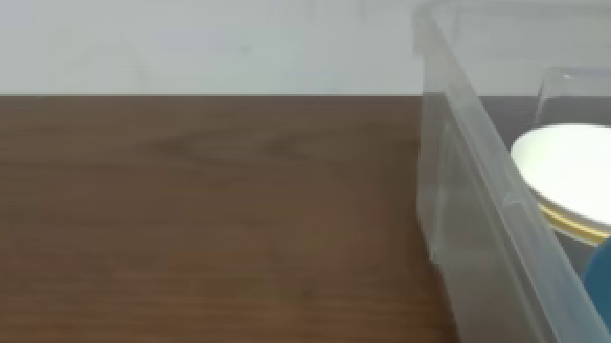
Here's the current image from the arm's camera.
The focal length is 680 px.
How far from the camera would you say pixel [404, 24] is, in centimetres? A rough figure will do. ~59cm
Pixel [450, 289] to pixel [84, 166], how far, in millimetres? ~279mm
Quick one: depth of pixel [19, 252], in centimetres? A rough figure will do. ~41cm
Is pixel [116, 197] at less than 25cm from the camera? No
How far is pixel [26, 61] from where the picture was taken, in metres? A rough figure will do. ~0.58m
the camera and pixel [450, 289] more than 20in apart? No
